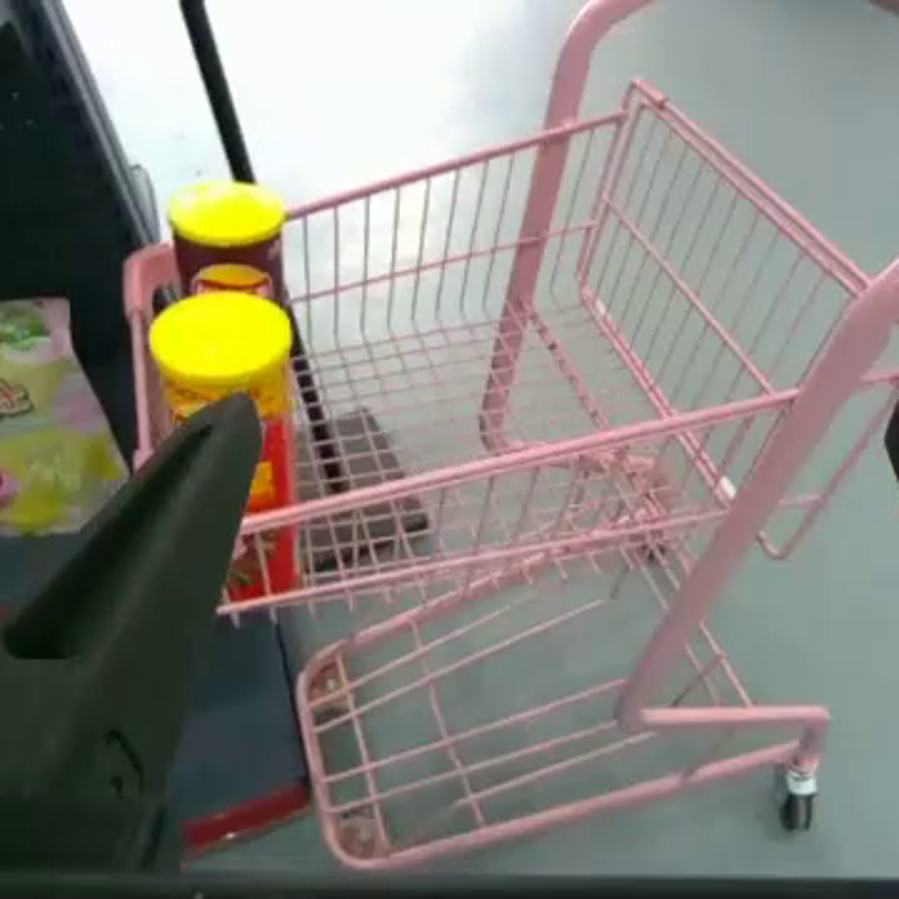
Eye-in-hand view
To stop the cart from being pushed sideways into the yellow lid, which side of the cart should a stopper go on, left or right, as the camera sees it? Answer: left
Cropping away the upper part of the picture bit by bit, which of the cart or the yellow lid is the last to remain? Answer: the cart
If the image is revealed gradually from the bottom up, which of the yellow lid or the cart appears first? Answer: the cart
Which way do you tap the cart, right or left in this view, to open the gap between it and the yellow lid? Answer: right
